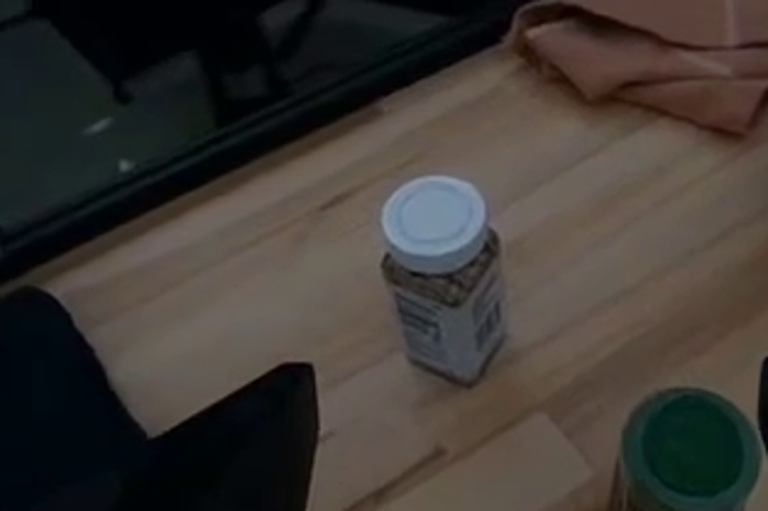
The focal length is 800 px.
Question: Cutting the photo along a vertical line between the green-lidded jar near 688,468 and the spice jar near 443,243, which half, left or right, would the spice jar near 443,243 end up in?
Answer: Left.

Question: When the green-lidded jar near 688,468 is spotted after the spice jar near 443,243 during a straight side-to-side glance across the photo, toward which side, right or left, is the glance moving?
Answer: Right.

